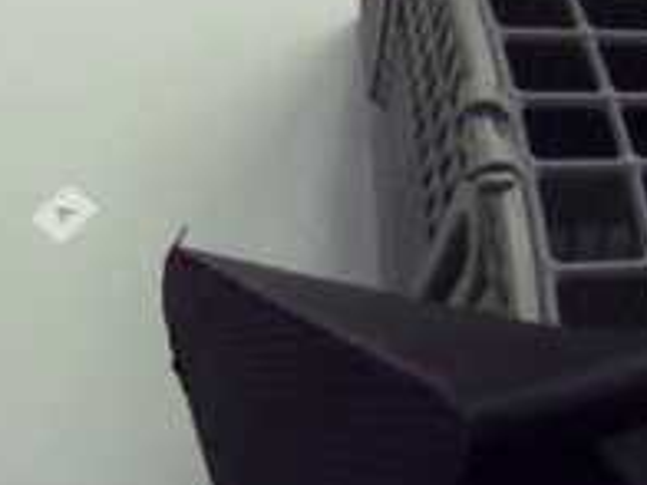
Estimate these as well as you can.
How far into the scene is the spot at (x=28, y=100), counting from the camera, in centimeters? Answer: Approx. 25.8 centimeters
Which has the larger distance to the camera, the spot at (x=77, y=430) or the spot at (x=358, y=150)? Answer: The spot at (x=358, y=150)
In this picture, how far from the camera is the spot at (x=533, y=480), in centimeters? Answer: Approx. 4.7 centimeters
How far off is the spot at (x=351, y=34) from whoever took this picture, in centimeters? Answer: Approx. 28.9 centimeters
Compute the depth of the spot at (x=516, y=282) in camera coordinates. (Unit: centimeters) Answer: Approx. 10.3 centimeters
